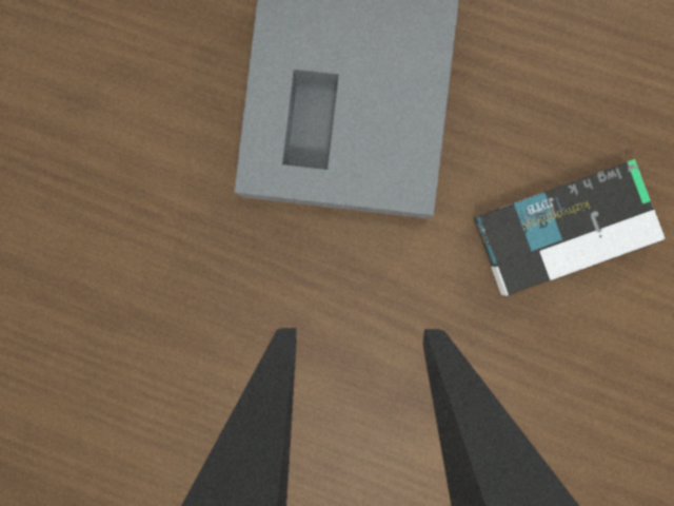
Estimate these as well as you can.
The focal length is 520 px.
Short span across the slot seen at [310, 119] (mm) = 29
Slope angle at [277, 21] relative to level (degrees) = 0
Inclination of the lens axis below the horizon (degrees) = 88
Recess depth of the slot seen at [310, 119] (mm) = 22
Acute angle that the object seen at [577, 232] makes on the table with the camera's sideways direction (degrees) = 20
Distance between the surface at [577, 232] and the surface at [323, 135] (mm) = 179
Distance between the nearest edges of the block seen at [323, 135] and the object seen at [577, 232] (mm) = 31
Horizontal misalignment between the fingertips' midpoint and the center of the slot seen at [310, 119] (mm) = 113
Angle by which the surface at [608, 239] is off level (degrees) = 0
